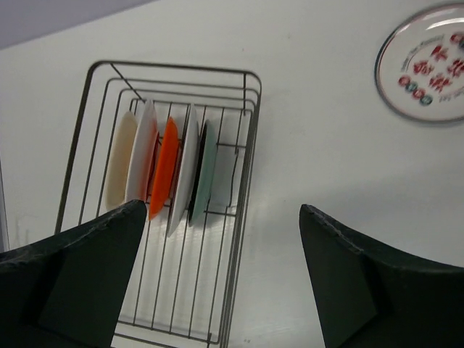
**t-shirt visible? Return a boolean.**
false

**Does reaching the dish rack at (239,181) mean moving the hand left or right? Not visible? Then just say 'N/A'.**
right

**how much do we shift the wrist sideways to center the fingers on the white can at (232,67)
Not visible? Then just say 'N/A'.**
N/A

